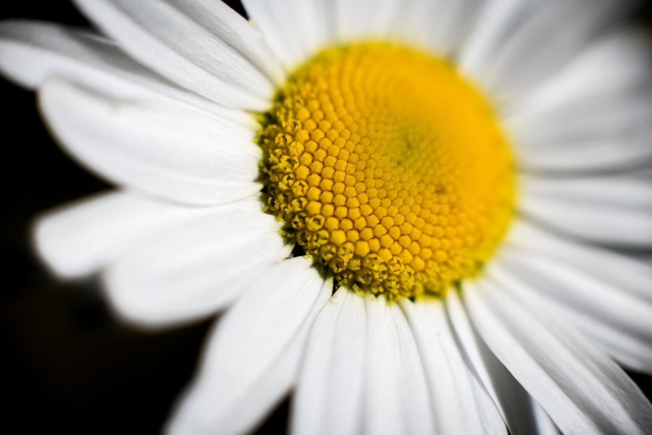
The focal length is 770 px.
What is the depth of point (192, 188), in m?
0.04
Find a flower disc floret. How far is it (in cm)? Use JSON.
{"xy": [386, 169], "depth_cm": 4.6}
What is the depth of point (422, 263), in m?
0.05
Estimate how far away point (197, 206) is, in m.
0.04
